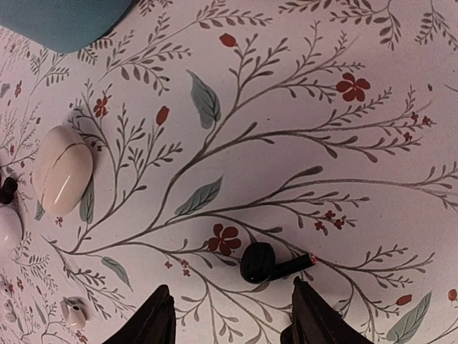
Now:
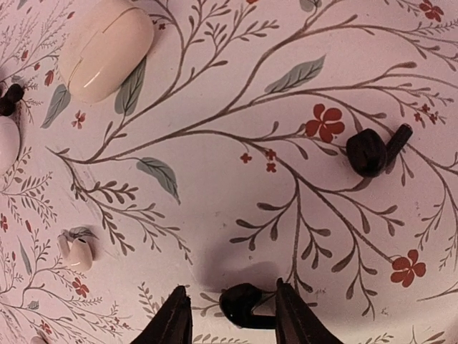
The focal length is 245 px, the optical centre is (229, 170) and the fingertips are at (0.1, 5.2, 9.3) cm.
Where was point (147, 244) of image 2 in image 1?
[118, 314]
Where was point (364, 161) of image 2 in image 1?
[246, 273]
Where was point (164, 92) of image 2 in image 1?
[108, 209]
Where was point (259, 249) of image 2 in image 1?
[188, 326]
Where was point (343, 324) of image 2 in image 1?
out of view
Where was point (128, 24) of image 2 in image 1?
[69, 161]
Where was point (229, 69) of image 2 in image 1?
[148, 193]
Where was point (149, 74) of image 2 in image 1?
[97, 192]
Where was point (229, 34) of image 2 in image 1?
[145, 159]
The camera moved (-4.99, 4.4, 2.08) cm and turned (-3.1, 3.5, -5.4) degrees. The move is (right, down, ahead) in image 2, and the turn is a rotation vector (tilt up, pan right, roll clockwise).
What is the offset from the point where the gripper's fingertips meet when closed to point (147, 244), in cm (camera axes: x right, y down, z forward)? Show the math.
In image 1: (118, 314)
Lens distortion: too large to triangulate
Estimated depth ≈ 10.8 cm
Right of the camera ≈ -3.9 cm
Down from the camera ≈ 3.5 cm
From the fingertips = (right, down, depth) - fingertips = (-3.9, 3.5, 10.8) - (0.1, 5.2, 9.3) = (-4.0, -1.7, 1.5) cm
Is that point where the fingertips would close? no
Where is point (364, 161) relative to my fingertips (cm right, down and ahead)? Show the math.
In image 1: (246, 273)
Lens distortion: too large to triangulate
Estimated depth ≈ 7.9 cm
Right of the camera ≈ 4.8 cm
Down from the camera ≈ -0.3 cm
From the fingertips = (right, down, depth) - fingertips = (4.8, -0.3, 7.9) - (0.1, 5.2, 9.3) = (4.7, -5.5, -1.4) cm
Is that point where the fingertips would close? no
